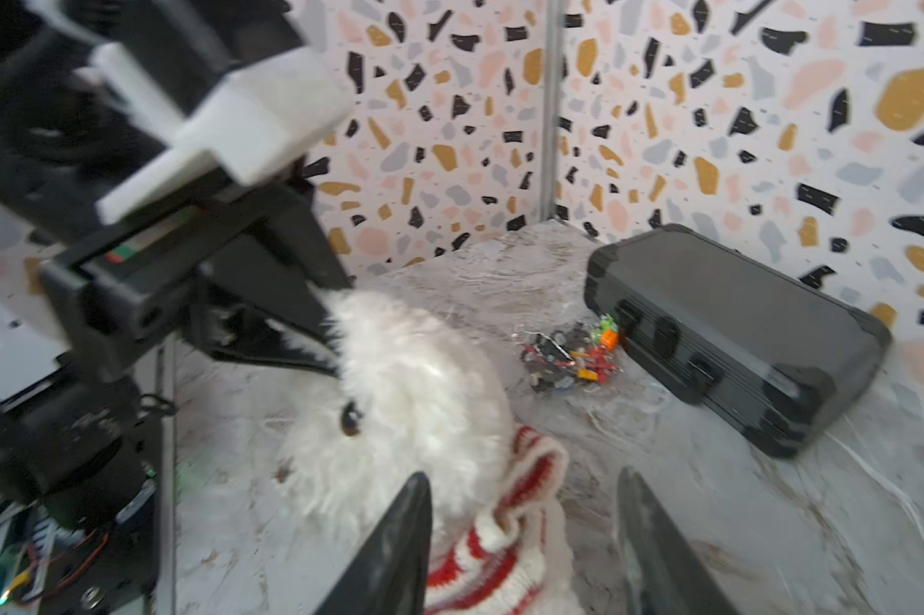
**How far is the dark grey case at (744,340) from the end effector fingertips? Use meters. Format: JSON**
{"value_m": 0.441}

